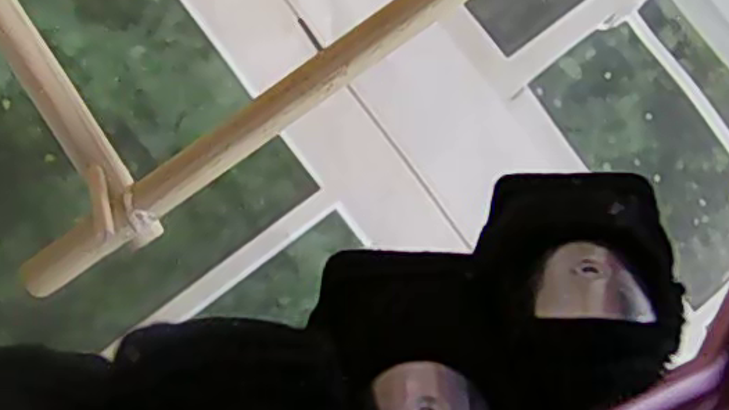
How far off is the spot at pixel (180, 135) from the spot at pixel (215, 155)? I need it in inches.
Roughly 5 in.

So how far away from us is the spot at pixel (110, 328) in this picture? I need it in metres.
Depth: 0.40 m.

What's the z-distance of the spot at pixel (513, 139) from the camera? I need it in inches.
Looks like 17 in.

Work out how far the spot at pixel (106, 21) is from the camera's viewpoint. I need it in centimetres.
Its depth is about 40 cm.

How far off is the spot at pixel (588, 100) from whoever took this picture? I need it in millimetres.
437 mm from the camera.

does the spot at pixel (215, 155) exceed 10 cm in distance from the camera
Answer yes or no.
Yes

